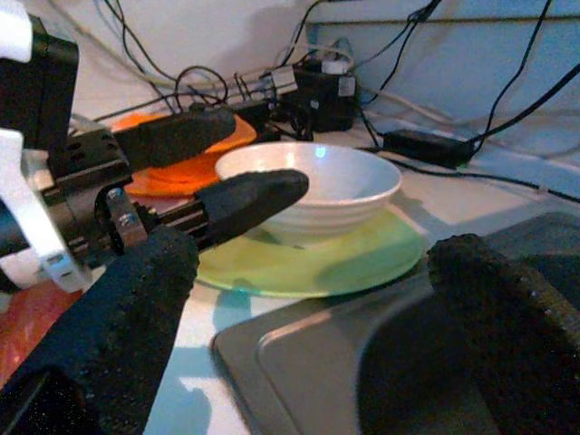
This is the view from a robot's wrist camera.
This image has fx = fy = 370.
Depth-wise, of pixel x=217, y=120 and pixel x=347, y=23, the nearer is pixel x=217, y=120.
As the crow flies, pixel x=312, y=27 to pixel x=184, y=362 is 803 millimetres.
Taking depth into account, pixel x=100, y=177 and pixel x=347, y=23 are 714 millimetres apart.
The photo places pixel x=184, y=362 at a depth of 225 millimetres.
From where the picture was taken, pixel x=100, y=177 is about 151 millimetres away.
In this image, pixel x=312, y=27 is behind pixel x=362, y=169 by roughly 469 millimetres.
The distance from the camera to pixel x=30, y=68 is 115 millimetres.
